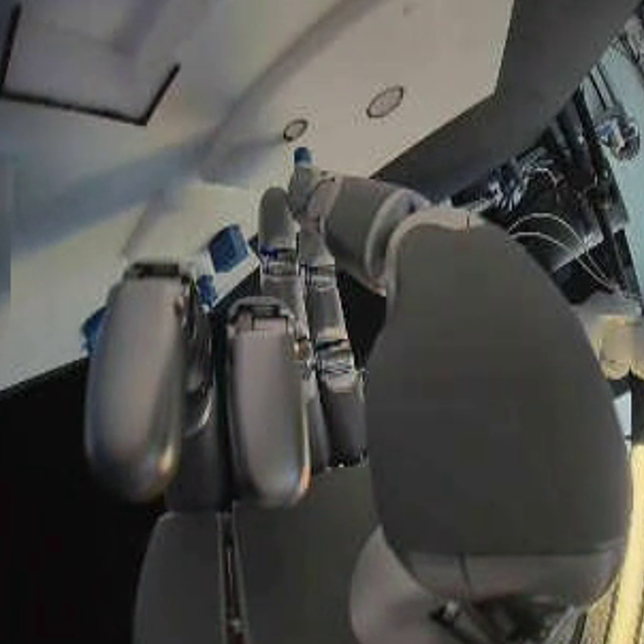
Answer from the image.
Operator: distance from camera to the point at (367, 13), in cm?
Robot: 7.9 cm
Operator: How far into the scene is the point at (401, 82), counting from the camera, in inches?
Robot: 5.0 in
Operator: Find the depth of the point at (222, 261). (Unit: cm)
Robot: 18.0 cm
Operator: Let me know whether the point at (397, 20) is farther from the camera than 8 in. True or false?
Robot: false
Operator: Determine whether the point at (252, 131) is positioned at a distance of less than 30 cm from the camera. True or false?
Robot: true
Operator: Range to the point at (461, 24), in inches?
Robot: 3.9 in
